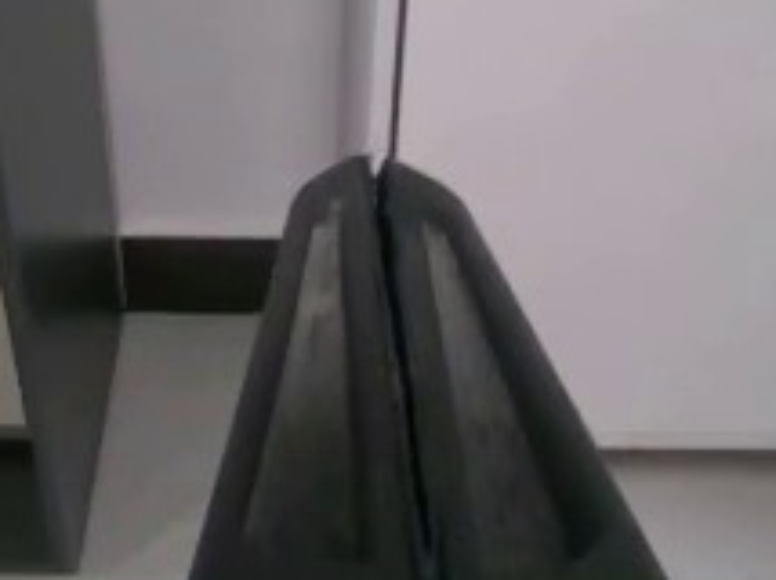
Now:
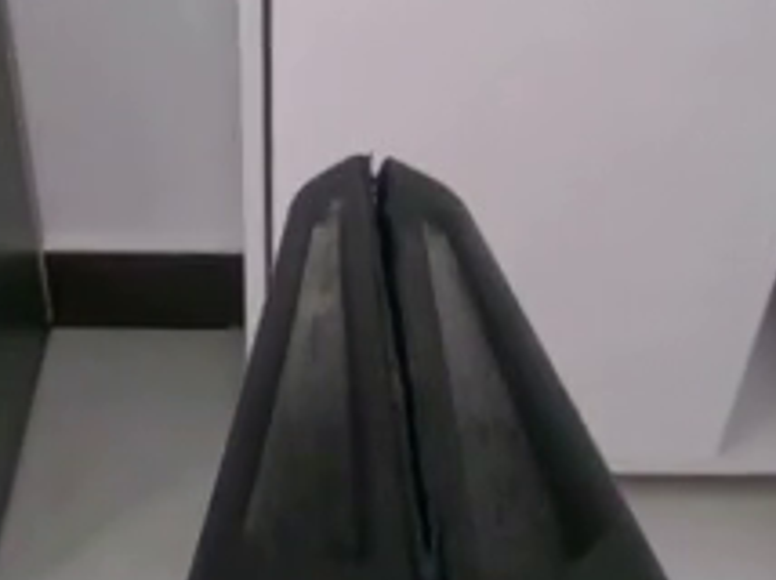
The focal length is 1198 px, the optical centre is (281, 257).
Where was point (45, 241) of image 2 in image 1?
[122, 226]
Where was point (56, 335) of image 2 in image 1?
[130, 319]
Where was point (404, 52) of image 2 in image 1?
[531, 34]
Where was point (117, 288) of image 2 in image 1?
[194, 272]
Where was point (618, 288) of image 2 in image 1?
[722, 266]
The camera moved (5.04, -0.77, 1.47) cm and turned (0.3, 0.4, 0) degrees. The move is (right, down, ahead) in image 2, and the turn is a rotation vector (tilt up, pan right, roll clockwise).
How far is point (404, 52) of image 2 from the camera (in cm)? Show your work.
Match in image 1: (531, 34)
Lens distortion: small
Without the rotation = (531, 34) rotated by (-0.3, -0.4, 0) degrees = (522, 41)
Parallax in x = 522 - 404 = 118 px
Pixels from centre = 522 - 281 = 241 px
Depth = (focal length · move right - pixels from centre · move ahead) / parallax = (1198 · 5.04 - 241 · 1.47) / 118 = (6037.92 - 354.27) / 118 = 5683.65 / 118 = 48.2 cm
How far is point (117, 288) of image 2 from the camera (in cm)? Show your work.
Match in image 1: (194, 272)
Lens distortion: small
Without the rotation = (194, 272) rotated by (-0.3, -0.4, 0) degrees = (186, 278)
Parallax in x = 186 - 117 = 69 px
Pixels from centre = 186 - 281 = -95 px
Depth = (focal length · move right - pixels from centre · move ahead) / parallax = (1198 · 5.04 - (-95) · 1.47) / 69 = (6037.92 - (-139.65)) / 69 = 6177.57 / 69 = 89.5 cm
